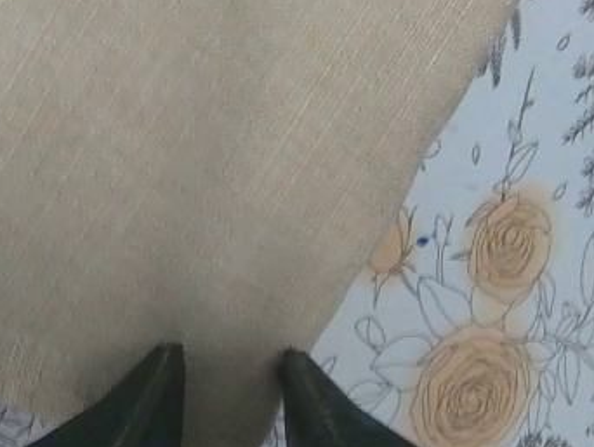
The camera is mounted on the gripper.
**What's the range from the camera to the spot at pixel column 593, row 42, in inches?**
7 in.

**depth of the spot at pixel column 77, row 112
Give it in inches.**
5 in.

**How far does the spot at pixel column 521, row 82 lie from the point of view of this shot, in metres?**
0.18 m.

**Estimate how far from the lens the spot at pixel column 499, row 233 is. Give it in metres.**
0.18 m.

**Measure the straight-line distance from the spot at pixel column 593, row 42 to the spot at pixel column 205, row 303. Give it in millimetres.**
120 mm.

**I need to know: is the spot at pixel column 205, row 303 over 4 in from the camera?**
Yes.

